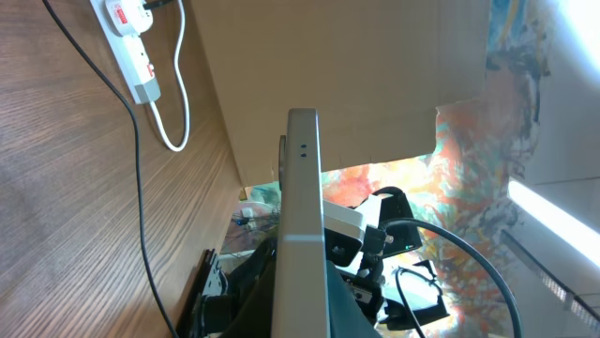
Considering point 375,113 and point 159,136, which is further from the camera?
point 375,113

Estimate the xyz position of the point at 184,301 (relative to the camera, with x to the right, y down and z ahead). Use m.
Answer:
(-0.205, 0.232, 0.530)

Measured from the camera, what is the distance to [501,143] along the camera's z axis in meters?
2.597

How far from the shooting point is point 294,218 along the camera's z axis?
3.31 inches

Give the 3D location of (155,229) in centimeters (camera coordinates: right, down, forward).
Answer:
(-22.9, 9.4, 47.5)

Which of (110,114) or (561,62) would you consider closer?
(110,114)

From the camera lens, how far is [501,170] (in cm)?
269.0

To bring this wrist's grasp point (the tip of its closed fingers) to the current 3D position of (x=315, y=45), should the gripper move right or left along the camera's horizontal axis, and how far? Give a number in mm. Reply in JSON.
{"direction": "right", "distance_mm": 41}

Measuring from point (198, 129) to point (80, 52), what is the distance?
0.346m

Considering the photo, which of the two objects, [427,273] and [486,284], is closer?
[427,273]

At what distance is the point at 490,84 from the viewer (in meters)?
2.414

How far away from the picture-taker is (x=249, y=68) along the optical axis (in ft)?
2.783

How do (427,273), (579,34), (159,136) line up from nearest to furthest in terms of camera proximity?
(427,273) < (159,136) < (579,34)

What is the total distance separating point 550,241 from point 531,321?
1213 mm

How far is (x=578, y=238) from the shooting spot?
1.898 m

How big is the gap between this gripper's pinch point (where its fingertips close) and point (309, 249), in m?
0.023

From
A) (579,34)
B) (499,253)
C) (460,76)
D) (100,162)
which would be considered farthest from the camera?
(499,253)

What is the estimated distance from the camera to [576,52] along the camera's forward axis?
7.493 ft

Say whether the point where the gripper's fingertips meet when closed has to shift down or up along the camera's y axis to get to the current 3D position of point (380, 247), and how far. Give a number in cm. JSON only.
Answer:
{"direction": "down", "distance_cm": 2.2}

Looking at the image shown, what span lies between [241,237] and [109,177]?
2.283 m

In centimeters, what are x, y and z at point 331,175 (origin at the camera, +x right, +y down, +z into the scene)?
(25.3, 4.4, 252.7)

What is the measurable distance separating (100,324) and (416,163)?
104.93 inches

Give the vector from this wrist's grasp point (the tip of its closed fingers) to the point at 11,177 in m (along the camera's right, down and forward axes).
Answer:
(-0.257, -0.026, 0.173)

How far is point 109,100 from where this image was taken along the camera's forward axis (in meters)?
0.412

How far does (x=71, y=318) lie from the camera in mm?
306

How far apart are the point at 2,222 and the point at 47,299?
8.3 centimetres

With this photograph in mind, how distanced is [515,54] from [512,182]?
39.41 inches
